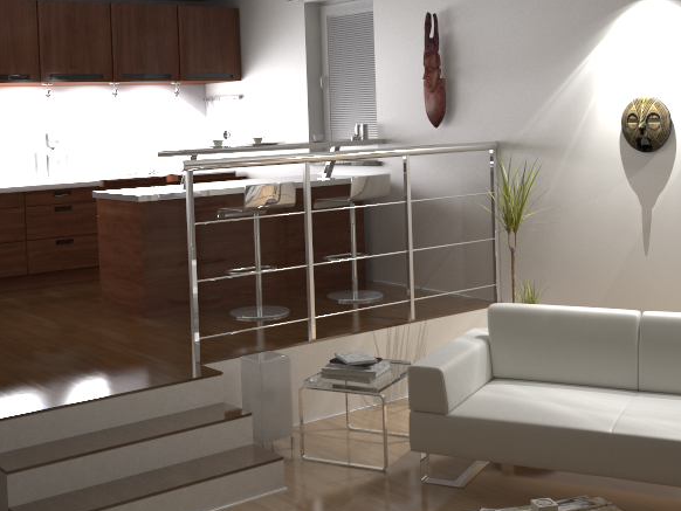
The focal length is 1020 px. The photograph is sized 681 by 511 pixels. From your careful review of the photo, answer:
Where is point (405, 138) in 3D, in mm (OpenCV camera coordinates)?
(463, -838, 7296)

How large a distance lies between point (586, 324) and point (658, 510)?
0.89 meters

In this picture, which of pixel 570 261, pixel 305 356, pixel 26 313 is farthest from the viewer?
pixel 26 313

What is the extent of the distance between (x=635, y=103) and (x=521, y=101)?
867 mm

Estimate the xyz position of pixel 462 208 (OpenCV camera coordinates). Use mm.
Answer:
(820, -321, 6936)

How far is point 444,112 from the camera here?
22.6ft

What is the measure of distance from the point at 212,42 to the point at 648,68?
163 inches

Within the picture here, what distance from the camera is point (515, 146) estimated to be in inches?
256

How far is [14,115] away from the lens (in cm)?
824

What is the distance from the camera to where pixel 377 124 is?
7.52 m

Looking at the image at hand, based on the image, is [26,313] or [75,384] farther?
[26,313]

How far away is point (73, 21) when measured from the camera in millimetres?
7817

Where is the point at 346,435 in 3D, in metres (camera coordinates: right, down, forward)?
(0.03, 0.95, 5.58)

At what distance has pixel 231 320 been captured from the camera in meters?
6.41

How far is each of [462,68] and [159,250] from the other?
2.33m

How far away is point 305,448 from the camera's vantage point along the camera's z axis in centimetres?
539

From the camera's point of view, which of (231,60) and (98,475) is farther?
(231,60)

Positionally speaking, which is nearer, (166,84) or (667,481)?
(667,481)

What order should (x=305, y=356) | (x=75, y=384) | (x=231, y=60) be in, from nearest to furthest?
(x=75, y=384) < (x=305, y=356) < (x=231, y=60)

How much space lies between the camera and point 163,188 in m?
7.00

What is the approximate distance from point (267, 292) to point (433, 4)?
2.30m

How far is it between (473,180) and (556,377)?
84.0 inches

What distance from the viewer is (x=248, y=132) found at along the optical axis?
8852 mm
